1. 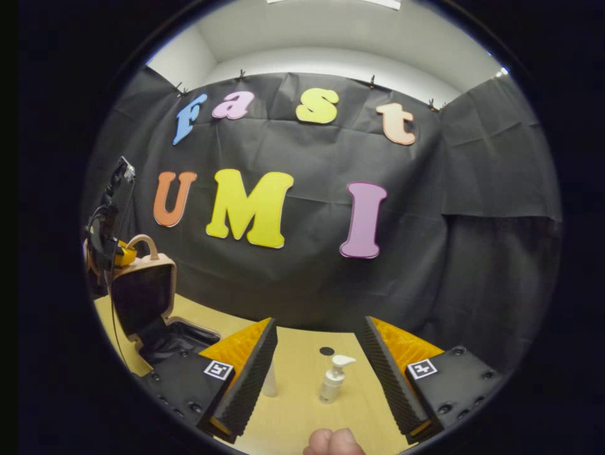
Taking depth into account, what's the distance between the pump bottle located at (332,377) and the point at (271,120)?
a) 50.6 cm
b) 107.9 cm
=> b) 107.9 cm
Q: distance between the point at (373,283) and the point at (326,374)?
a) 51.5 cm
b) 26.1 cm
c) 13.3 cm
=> a) 51.5 cm
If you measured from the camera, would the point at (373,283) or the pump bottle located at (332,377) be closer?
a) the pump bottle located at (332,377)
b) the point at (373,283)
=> a) the pump bottle located at (332,377)
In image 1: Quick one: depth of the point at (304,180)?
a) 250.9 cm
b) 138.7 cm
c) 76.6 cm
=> c) 76.6 cm
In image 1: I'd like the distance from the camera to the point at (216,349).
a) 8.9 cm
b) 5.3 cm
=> a) 8.9 cm
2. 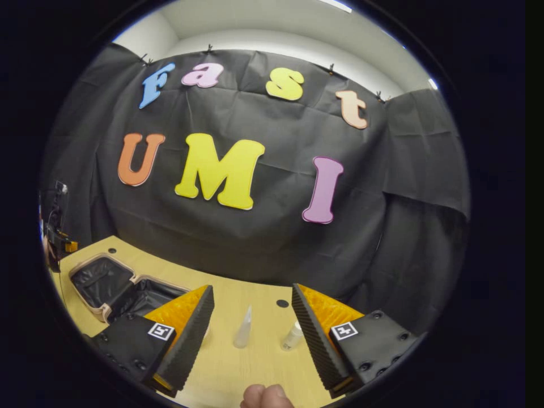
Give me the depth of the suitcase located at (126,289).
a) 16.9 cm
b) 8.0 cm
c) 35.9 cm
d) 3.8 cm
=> c) 35.9 cm
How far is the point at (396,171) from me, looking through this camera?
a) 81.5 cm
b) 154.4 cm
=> a) 81.5 cm
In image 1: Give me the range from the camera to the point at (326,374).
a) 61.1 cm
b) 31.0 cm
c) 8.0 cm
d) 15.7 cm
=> b) 31.0 cm
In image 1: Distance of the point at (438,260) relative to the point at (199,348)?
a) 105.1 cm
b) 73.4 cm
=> a) 105.1 cm
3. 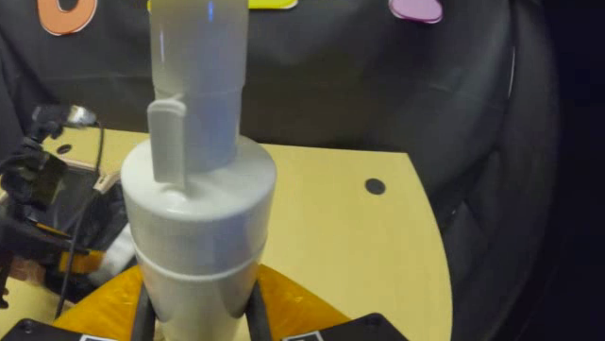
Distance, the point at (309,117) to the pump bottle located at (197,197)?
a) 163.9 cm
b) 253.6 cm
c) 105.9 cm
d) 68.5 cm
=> d) 68.5 cm
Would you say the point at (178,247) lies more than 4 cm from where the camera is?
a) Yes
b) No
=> a) Yes
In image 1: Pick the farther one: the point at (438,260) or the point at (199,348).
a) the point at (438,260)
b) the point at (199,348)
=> a) the point at (438,260)
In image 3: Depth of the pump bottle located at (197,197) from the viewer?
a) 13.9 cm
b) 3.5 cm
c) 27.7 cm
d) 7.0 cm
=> d) 7.0 cm
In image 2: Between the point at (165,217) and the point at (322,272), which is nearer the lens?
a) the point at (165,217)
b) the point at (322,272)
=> a) the point at (165,217)
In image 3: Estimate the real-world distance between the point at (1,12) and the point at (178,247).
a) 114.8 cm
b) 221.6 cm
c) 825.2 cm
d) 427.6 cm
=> a) 114.8 cm
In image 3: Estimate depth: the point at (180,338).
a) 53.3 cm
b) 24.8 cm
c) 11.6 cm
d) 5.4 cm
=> c) 11.6 cm
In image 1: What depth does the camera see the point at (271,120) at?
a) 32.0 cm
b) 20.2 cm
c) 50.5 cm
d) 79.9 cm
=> d) 79.9 cm
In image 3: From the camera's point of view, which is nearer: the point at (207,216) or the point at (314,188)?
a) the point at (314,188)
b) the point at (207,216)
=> b) the point at (207,216)
